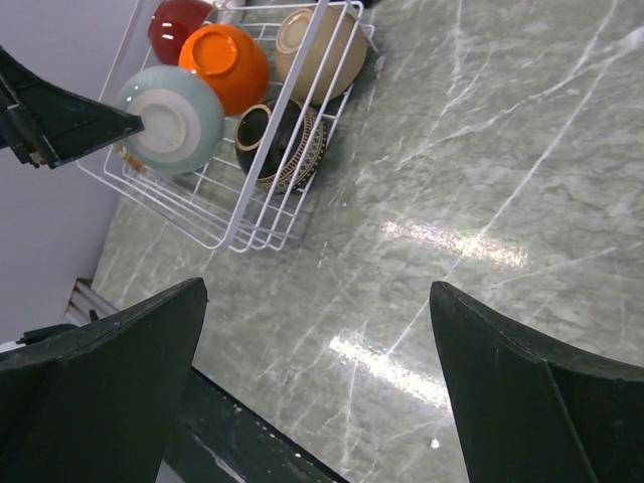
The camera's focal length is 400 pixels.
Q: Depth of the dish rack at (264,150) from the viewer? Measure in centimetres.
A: 35.9
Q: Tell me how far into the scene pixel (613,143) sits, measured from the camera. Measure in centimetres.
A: 30.1
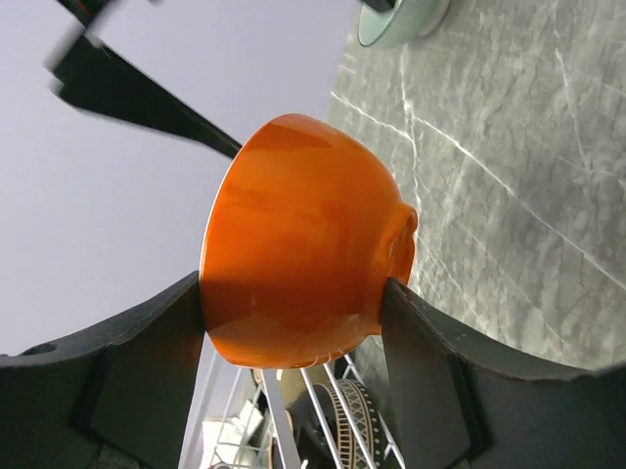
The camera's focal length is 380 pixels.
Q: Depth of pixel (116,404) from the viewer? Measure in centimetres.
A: 7.6
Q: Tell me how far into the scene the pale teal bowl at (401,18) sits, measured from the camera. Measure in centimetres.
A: 34.4
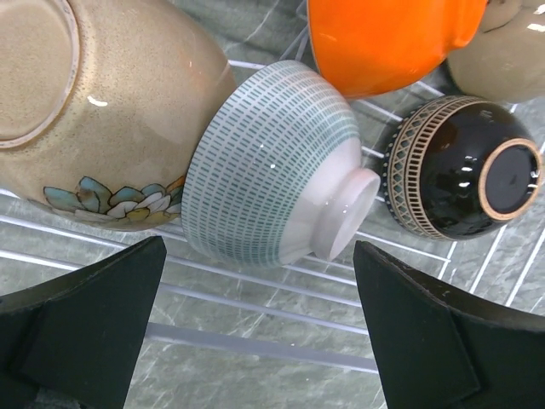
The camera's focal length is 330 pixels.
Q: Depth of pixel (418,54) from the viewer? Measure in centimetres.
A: 15.9
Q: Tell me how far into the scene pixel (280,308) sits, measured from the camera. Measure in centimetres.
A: 29.0
